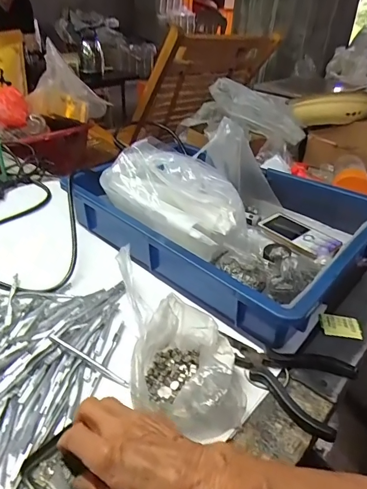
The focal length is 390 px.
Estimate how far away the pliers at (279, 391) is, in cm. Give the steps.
Opposite edges: (222, 333), (354, 378)
Physical size parallel to the image plane ≈ 14.2 cm
Apparent size = √((354 − 222)² + (378 − 333)²) = 139 px
Distance = focal length × physical size / apparent size = 390 × 14.2 / 139 = 39.8 cm
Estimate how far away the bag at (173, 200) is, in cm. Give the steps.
Opposite edges: (108, 168), (246, 249)
Physical size parallel to the image plane ≈ 21.7 cm
Apparent size = √((246 − 108)² + (249 − 168)²) = 160 px
Distance = focal length × physical size / apparent size = 390 × 21.7 / 160 = 52.9 cm
